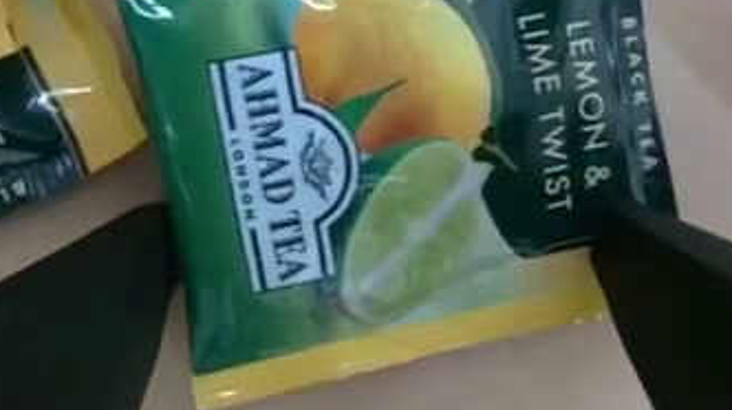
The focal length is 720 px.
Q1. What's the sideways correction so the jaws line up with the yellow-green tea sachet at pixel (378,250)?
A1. 0.5 centimeters to the left

